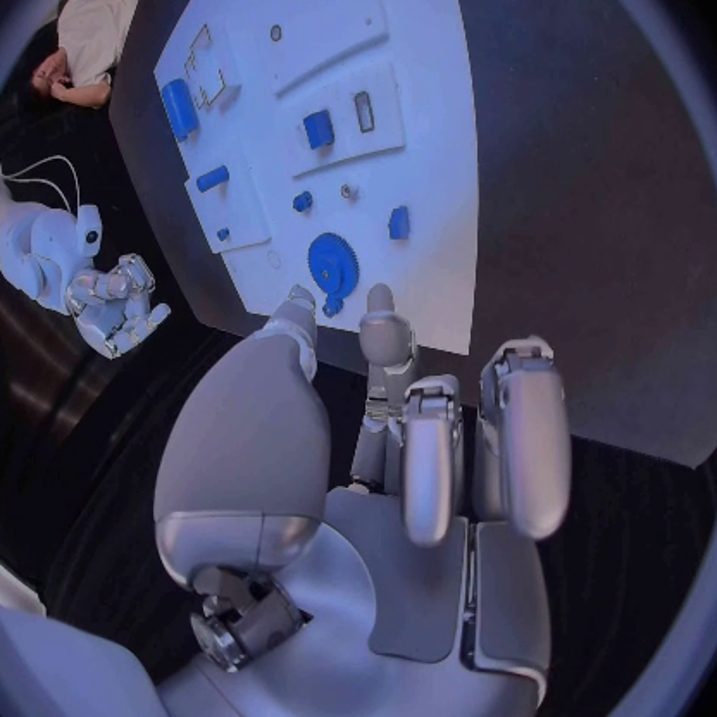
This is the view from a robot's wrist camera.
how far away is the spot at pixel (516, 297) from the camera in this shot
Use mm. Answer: Maybe 171 millimeters.
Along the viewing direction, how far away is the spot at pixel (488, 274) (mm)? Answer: Maybe 174 millimeters.
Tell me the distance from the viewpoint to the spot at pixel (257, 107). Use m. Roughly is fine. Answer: That's 0.17 meters.
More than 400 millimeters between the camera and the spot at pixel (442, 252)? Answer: Nope
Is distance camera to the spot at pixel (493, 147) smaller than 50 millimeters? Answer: Nope
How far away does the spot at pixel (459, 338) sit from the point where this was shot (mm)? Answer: The depth is 222 millimeters.
